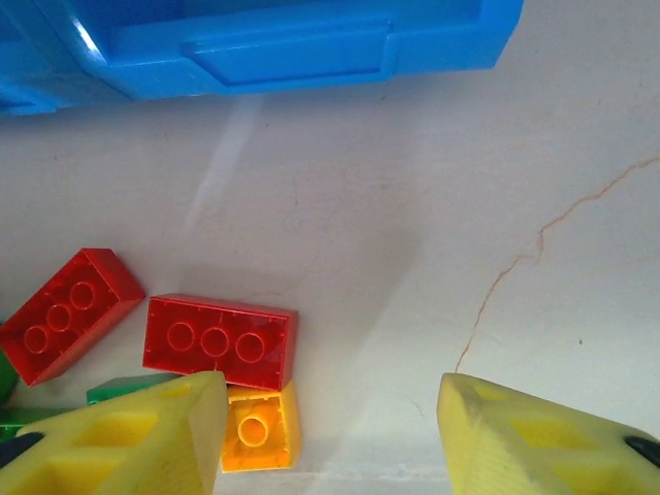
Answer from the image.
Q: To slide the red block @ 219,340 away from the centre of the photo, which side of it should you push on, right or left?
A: Right
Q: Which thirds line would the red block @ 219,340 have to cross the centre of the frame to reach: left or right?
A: Right
